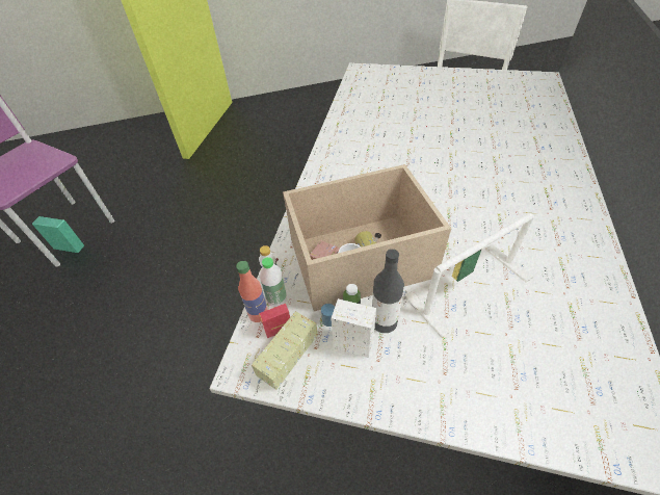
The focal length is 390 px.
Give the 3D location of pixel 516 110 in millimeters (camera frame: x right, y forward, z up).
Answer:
(868, 1816, 639)

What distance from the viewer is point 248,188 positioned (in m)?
2.465

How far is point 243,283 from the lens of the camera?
3.289 feet

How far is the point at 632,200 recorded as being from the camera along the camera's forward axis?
1.229m

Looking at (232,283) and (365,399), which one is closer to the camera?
(365,399)

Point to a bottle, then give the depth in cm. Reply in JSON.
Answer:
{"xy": [272, 283], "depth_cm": 107.0}

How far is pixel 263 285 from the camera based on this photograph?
1.089 m

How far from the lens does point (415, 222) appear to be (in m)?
1.234

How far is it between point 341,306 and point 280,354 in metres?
0.202

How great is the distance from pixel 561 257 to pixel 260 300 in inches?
37.38

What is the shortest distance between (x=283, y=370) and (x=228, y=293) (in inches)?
40.81

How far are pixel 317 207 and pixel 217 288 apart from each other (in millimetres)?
956

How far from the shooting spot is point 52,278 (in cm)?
204.2

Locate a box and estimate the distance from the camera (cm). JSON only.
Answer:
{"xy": [285, 349], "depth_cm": 99.2}

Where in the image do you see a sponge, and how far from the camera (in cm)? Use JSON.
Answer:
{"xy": [466, 266], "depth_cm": 104.7}

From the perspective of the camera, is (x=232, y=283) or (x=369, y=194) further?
(x=232, y=283)

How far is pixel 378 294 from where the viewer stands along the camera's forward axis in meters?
0.963

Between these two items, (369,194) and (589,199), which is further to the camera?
(589,199)

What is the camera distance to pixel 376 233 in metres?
1.330

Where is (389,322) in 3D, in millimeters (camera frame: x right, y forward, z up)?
(159, 1045, -203)
